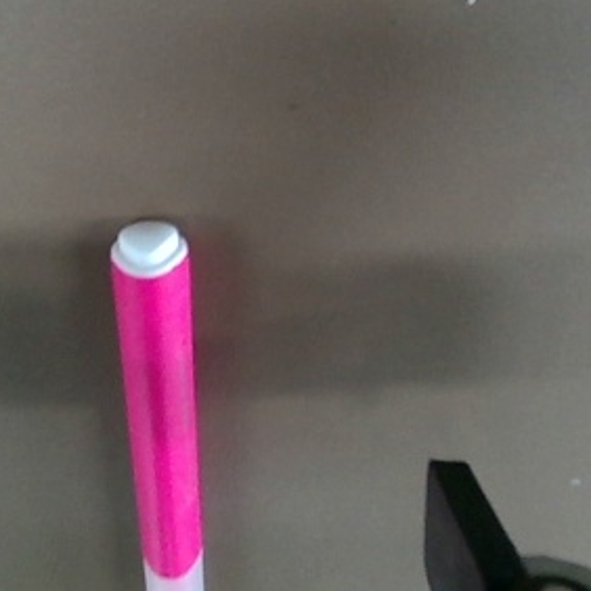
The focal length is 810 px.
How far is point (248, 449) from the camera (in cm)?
20.0
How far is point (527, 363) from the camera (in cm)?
19.0
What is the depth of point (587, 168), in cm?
16.7
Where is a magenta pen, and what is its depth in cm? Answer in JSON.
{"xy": [151, 271], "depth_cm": 16.1}
